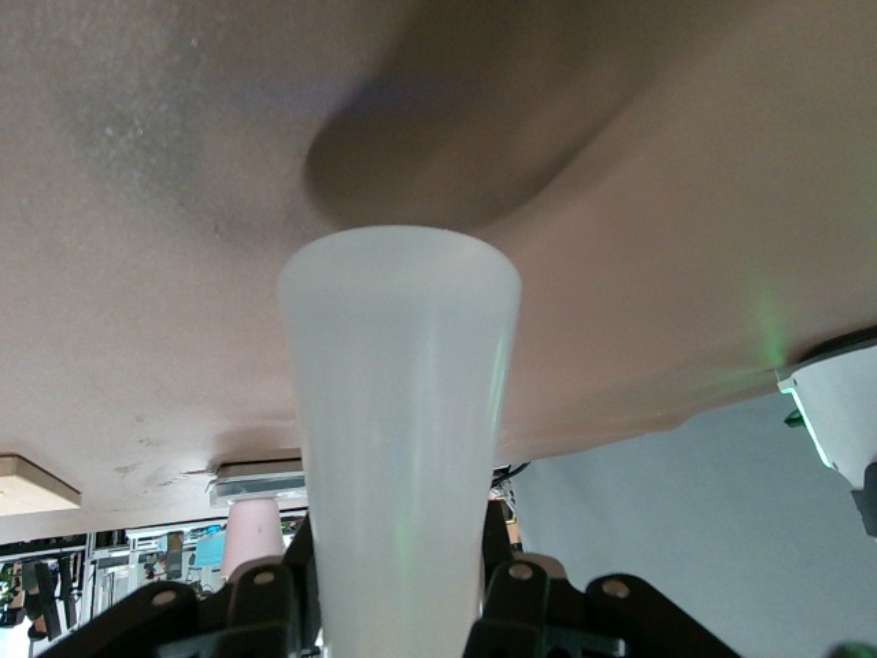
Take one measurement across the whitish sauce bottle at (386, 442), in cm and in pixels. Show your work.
Physical size ~ 4.9 cm
Edges: (302, 442), (496, 442)
Apparent size = 496 - 302 = 194 px
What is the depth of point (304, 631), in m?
0.123
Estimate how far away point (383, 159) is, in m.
0.139
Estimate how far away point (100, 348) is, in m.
0.238
